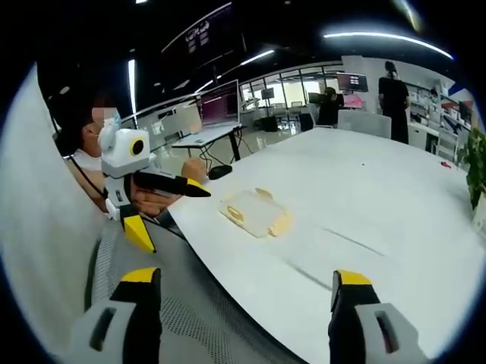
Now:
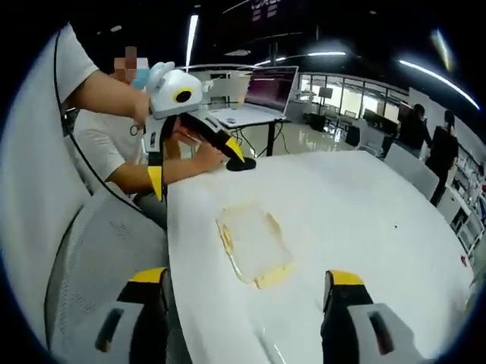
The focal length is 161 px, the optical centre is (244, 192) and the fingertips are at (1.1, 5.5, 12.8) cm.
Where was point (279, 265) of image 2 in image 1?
[281, 215]
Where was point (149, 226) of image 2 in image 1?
[172, 238]
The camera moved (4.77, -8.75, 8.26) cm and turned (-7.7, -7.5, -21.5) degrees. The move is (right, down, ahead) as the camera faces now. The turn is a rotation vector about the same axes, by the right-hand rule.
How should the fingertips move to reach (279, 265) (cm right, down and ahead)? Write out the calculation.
Match in image 1: (281, 215)
Lens distortion: too large to triangulate
Depth ≈ 26.3 cm
Right of the camera ≈ 6.4 cm
Down from the camera ≈ 13.1 cm
Offset = (right, down, depth) − fingertips = (6.4, 13.1, 26.3) − (1.1, 5.5, 12.8) = (5.3, 7.6, 13.5) cm
If I closed now, would that point be between the fingertips? no
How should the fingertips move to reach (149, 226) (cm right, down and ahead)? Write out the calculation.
Match in image 1: (172, 238)
Lens distortion: too large to triangulate
Depth ≈ 28.9 cm
Right of the camera ≈ -19.9 cm
Down from the camera ≈ 7.1 cm
Offset = (right, down, depth) − fingertips = (-19.9, 7.1, 28.9) − (1.1, 5.5, 12.8) = (-21.0, 1.6, 16.1) cm
If I closed now, would that point be between the fingertips? no
